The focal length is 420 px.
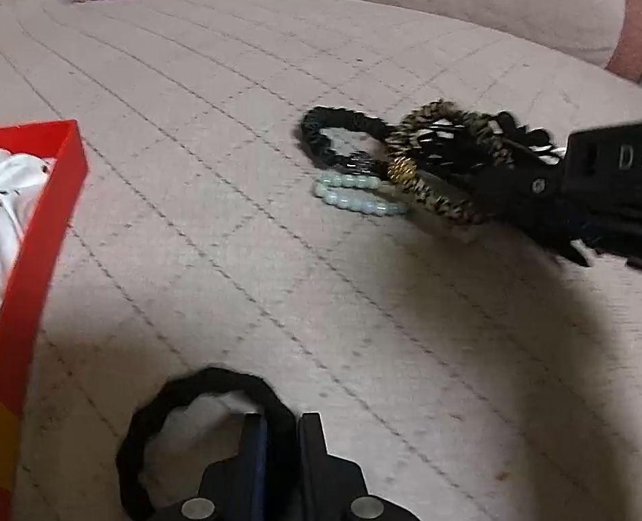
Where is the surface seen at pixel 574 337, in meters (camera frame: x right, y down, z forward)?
(0.120, 0.032, 0.169)

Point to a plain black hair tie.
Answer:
[144, 441]

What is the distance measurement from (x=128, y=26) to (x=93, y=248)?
0.247 m

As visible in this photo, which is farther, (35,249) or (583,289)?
(583,289)

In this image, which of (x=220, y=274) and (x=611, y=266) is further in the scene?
(x=611, y=266)

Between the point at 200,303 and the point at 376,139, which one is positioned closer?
the point at 200,303

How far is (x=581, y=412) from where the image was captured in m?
0.146

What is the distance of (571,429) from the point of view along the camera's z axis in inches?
5.55

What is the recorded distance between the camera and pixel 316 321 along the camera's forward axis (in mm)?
151

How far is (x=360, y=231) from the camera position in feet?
0.595

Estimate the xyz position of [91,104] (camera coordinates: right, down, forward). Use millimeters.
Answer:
(-134, -99, 213)

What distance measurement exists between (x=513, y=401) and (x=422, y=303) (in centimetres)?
5.4

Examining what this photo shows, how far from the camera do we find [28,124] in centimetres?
15.1

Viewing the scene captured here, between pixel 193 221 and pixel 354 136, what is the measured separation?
101 mm

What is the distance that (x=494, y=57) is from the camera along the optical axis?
0.338 metres

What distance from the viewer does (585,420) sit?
144 mm

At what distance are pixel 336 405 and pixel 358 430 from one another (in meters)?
0.011

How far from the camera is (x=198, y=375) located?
0.430 ft

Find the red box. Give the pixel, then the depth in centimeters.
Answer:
[41,246], 13.0 centimeters
